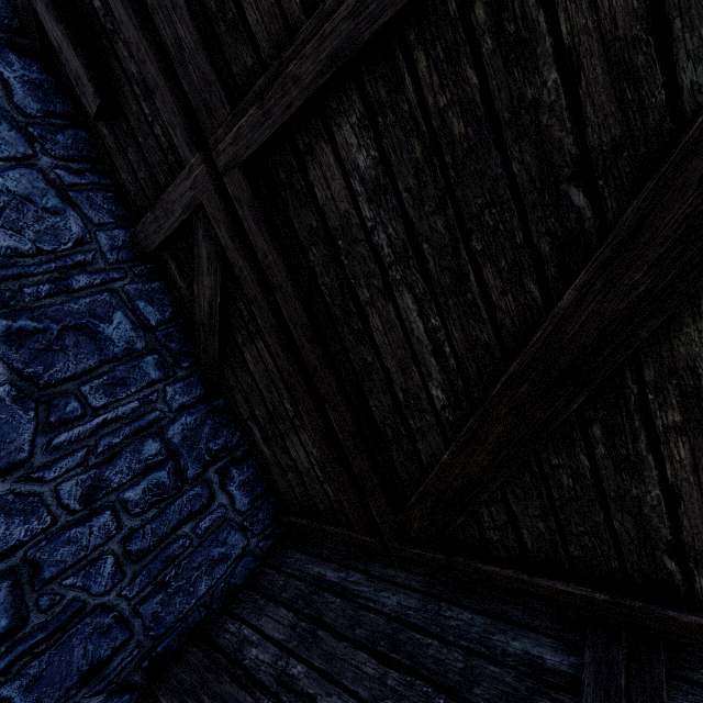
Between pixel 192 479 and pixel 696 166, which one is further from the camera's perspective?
pixel 192 479

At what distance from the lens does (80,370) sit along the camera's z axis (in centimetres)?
259

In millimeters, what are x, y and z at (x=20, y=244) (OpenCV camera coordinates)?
(-2309, -747, 2451)

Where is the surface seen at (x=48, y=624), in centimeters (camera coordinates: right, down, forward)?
(-194, 175, 226)

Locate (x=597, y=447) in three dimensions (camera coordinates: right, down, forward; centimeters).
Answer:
(107, 42, 153)

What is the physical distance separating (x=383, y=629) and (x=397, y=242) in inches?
94.4

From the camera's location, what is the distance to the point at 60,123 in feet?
9.01

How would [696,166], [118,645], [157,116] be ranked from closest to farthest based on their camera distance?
[696,166]
[157,116]
[118,645]

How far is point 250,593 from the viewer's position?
303cm

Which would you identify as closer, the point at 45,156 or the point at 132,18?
the point at 132,18

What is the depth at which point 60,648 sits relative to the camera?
2279 mm

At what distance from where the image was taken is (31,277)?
247cm

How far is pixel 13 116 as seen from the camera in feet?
8.32

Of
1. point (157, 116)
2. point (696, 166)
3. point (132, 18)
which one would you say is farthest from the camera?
point (157, 116)

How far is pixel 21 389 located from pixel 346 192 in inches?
97.6

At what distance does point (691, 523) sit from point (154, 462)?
3304 mm

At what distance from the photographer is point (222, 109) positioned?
1.87 m

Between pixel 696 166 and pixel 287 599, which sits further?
pixel 287 599

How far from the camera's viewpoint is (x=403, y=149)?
4.91 feet

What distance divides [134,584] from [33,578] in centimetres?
63

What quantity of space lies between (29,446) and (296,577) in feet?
7.29

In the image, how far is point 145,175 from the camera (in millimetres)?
2625

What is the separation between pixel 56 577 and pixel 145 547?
20.9 inches
